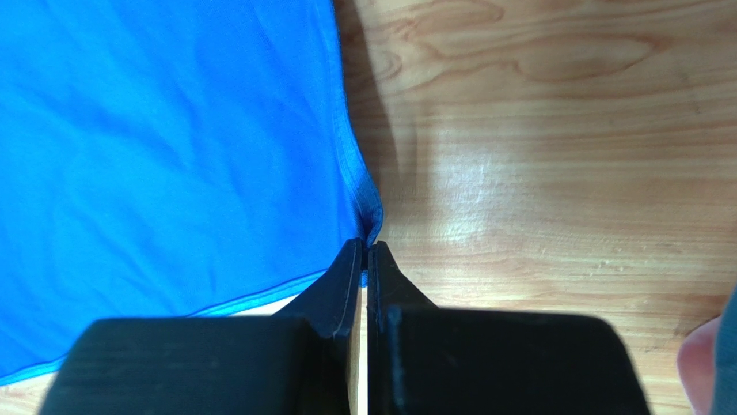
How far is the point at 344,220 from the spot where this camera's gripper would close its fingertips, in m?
0.02

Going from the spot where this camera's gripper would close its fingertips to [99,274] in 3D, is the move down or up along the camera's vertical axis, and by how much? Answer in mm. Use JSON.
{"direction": "down", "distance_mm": 20}

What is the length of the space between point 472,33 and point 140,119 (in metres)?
0.14

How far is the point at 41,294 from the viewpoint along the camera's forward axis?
0.21 metres

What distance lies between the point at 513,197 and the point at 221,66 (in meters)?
0.13

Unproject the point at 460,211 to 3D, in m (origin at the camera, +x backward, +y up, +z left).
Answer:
(-0.157, -0.002, -0.041)

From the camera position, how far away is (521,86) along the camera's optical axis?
0.13m

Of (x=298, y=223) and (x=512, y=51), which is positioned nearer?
(x=512, y=51)

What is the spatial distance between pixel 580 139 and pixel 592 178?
0.057 ft

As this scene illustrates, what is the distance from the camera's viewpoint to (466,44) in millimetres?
131

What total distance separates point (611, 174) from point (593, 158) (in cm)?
1.0

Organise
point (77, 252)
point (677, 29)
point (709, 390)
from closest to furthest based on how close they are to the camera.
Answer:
1. point (677, 29)
2. point (709, 390)
3. point (77, 252)

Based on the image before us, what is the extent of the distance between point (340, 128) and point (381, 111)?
0.67 inches

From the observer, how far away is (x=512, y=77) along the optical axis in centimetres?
13.3

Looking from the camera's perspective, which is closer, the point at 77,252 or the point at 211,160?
the point at 211,160

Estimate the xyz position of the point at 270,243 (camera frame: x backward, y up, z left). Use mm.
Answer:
(-175, -18, 44)

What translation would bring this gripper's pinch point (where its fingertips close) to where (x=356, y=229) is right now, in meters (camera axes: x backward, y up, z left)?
(-0.009, 0.007, 0.002)

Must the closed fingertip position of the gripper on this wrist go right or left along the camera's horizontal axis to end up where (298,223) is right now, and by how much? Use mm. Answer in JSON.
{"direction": "left", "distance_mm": 29}

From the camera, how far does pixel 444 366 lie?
0.102 ft

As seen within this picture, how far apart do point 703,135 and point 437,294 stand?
119mm

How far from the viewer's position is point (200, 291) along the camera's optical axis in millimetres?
194

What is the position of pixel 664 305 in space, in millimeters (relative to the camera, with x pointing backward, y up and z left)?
(-164, -44, -135)

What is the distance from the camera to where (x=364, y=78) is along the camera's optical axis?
0.14 meters

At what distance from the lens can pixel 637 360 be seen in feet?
0.58

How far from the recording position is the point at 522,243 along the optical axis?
0.525 ft

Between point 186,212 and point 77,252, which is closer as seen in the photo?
point 186,212

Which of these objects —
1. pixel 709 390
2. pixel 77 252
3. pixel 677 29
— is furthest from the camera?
pixel 77 252
